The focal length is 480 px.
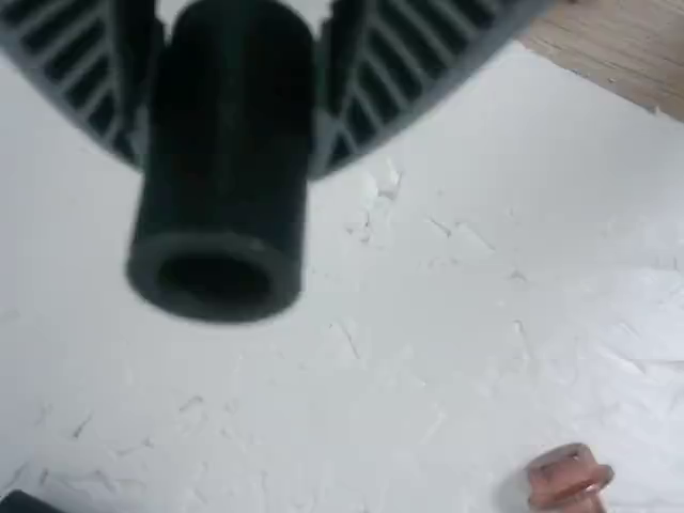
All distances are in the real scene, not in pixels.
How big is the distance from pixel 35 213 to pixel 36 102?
5.4 cm

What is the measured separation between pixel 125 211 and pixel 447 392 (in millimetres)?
190

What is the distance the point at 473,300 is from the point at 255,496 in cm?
15.4

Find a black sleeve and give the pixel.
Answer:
(219,160)

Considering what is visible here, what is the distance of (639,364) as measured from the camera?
10.30 inches

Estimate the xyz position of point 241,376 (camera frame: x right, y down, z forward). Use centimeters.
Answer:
(-5.8, 6.2, 25.0)

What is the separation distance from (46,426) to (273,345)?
122 mm

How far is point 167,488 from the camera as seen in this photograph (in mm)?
251

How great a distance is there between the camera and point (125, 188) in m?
0.24

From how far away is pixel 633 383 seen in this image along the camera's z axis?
0.26 metres

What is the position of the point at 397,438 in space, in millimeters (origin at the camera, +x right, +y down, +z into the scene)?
(23, 97, 257)

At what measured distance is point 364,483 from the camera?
0.26 metres

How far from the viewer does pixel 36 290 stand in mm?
242

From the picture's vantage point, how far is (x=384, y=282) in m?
0.25

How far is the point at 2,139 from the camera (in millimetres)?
237
